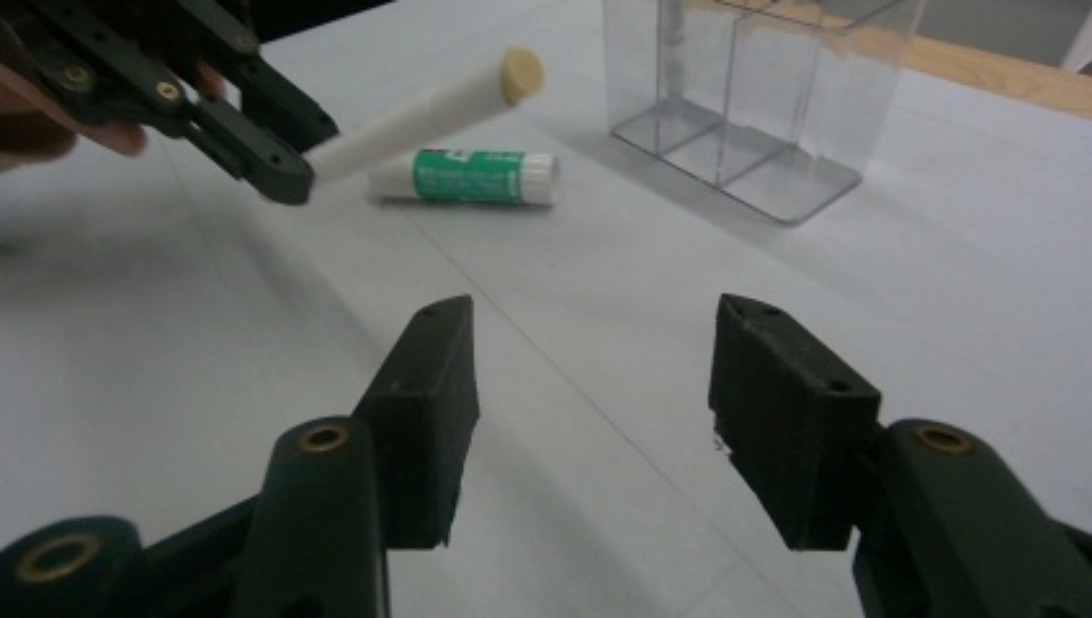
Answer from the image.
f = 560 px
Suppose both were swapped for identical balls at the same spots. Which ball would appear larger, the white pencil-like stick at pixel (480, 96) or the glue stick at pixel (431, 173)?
The white pencil-like stick.
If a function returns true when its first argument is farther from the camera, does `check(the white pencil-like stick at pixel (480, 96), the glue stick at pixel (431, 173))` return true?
No.
